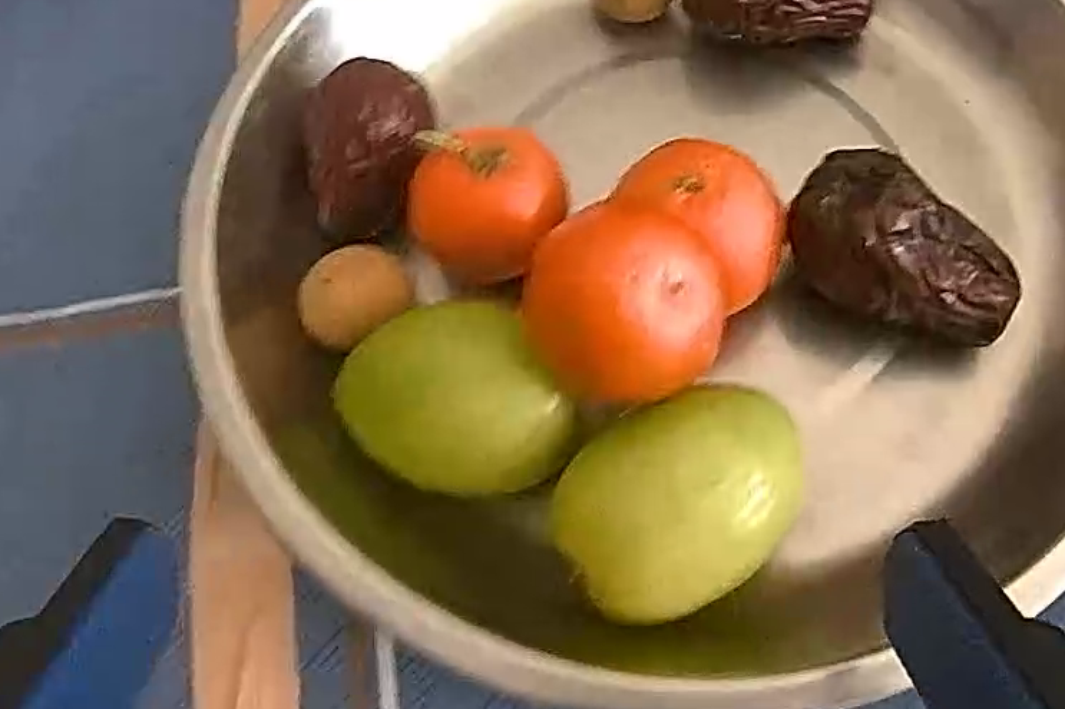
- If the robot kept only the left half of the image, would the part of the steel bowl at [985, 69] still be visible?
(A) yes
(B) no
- B
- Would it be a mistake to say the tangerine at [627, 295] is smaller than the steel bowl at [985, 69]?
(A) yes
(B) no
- B
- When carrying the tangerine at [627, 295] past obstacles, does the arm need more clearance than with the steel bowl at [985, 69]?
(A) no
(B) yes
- A
